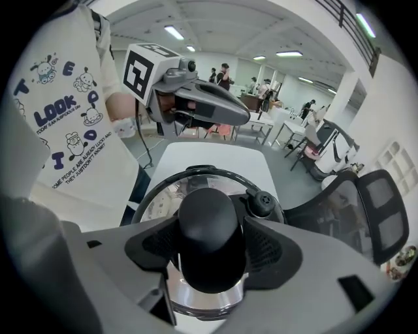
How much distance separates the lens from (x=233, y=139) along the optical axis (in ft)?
7.228

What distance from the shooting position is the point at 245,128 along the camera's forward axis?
2178 mm

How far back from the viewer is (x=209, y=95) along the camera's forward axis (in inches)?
4.09

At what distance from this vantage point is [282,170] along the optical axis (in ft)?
5.651

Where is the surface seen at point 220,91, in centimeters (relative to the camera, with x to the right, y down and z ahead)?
(1.4, -11.1, 12.1)

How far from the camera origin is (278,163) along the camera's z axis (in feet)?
5.998

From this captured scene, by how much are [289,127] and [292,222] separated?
2356 mm

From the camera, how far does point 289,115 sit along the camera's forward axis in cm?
384.5

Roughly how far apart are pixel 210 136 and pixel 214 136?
92 mm

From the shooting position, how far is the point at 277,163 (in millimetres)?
1826

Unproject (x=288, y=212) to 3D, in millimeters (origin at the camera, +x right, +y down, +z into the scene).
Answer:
(485, 281, 500)

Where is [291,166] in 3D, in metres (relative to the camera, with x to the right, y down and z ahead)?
(1.749, -0.026, 1.815)

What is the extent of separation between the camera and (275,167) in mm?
1762

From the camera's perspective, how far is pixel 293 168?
178.2 cm
